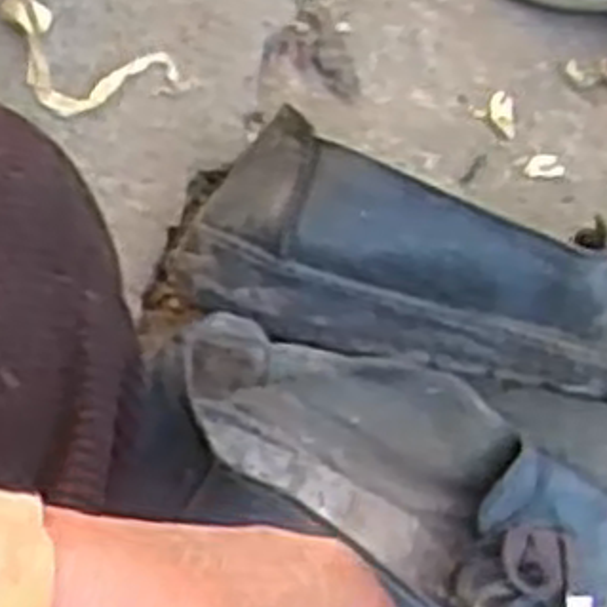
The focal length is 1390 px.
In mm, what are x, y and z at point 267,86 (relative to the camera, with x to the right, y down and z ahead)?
(-15, -91, 580)

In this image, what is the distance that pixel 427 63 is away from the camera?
604mm

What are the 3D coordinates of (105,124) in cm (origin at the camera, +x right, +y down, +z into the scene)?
(-7.7, -6.9, 53.4)

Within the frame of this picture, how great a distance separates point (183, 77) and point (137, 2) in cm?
4.8

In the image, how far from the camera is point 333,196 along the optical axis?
0.44 m

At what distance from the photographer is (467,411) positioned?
18.12 inches

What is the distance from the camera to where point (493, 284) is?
444 millimetres

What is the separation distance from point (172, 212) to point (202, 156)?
1.02 inches

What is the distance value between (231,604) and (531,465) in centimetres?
23.1

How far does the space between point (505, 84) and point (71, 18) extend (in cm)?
18.7

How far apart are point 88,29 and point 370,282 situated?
0.618 ft

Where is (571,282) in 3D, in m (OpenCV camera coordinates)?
(0.083, -0.007, 0.440)

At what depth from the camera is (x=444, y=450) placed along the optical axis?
0.46 meters

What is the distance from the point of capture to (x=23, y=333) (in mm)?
302

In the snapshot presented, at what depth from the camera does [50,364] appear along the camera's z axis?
0.997ft

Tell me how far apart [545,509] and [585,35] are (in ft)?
0.81

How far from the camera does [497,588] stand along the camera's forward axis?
442 millimetres

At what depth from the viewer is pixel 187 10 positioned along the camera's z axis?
1.901ft
